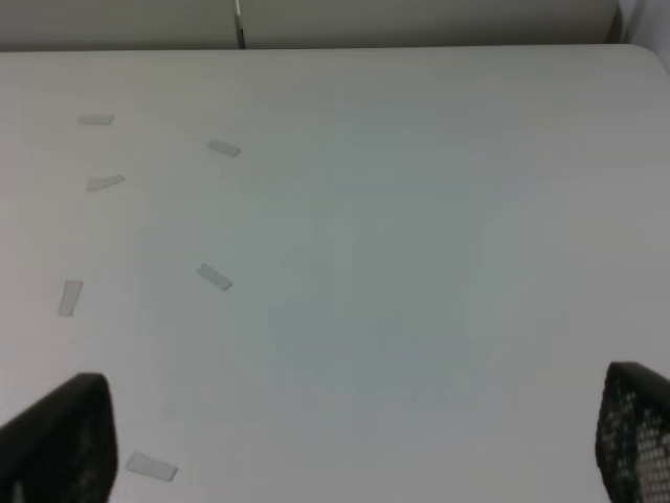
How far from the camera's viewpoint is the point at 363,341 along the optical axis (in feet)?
1.443

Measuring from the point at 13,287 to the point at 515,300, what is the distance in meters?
0.364

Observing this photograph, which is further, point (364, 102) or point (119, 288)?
point (364, 102)

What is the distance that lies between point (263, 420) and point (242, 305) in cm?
9.1

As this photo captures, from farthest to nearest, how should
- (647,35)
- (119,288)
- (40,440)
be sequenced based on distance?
(647,35) > (119,288) > (40,440)

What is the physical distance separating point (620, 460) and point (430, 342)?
1.104ft

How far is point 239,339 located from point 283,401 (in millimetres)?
57

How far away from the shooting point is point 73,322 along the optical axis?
0.450 metres

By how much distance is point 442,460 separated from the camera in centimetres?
38.6

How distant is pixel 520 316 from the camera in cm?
45.3

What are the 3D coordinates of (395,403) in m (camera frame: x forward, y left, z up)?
(0.409, -0.037, -0.096)

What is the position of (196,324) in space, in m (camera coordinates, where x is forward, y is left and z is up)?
(0.449, 0.099, -0.050)

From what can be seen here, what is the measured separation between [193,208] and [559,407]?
0.312 meters

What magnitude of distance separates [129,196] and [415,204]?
0.772 feet

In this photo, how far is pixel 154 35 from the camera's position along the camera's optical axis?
661 mm

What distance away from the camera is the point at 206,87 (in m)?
0.624

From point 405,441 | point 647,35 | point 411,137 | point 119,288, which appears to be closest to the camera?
point 405,441

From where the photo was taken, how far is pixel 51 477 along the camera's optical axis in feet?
0.289

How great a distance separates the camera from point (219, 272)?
0.478 metres

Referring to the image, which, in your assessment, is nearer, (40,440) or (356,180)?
(40,440)

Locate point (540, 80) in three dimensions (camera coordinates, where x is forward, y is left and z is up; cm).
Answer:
(63.3, -20.0, 17.0)

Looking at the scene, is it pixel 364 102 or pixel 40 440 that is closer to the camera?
pixel 40 440

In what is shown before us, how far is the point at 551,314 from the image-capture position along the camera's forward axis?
1.490 ft
